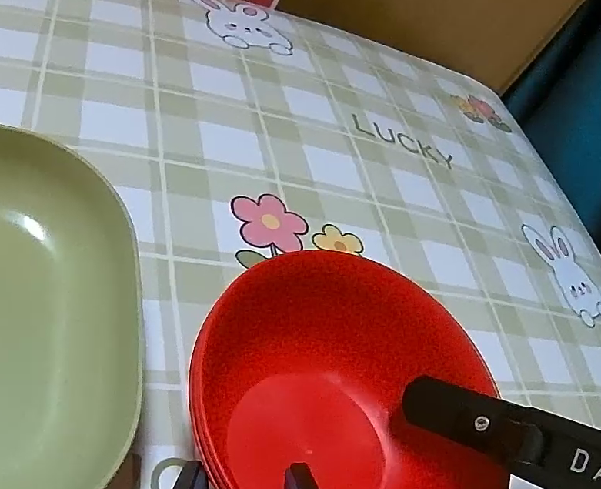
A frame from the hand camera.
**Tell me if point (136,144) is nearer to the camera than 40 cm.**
yes

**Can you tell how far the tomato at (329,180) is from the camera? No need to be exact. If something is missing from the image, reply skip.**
skip

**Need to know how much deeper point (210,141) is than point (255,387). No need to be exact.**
Point (210,141) sits 11 cm further back.

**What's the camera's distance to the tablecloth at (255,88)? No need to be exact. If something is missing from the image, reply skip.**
37 cm from the camera.

